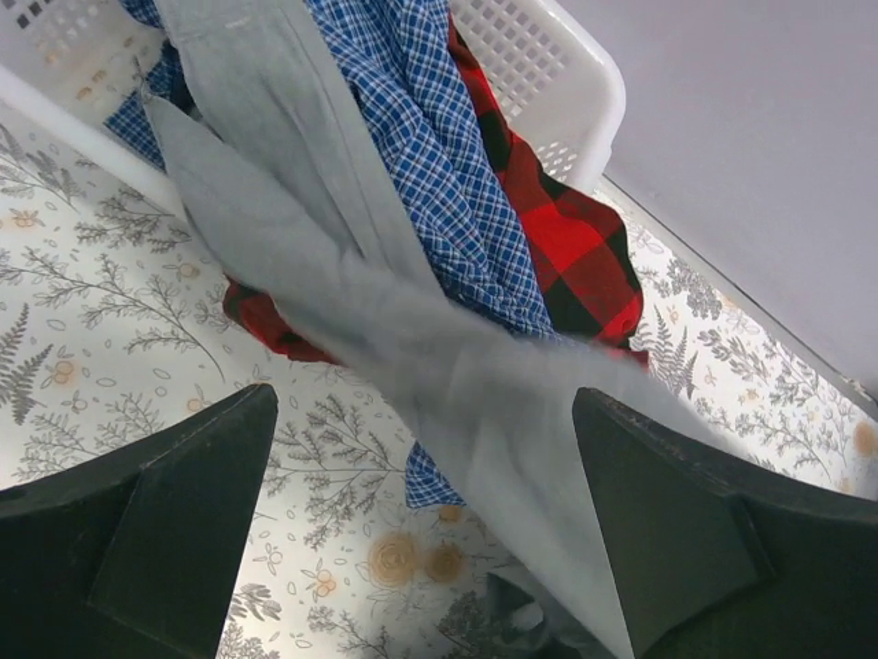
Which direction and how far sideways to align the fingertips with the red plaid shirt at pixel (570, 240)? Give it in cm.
7.9 cm right

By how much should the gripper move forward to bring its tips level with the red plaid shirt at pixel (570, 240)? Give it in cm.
15.0 cm

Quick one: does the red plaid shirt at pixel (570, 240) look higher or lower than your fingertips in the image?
higher

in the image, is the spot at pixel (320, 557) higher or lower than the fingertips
lower

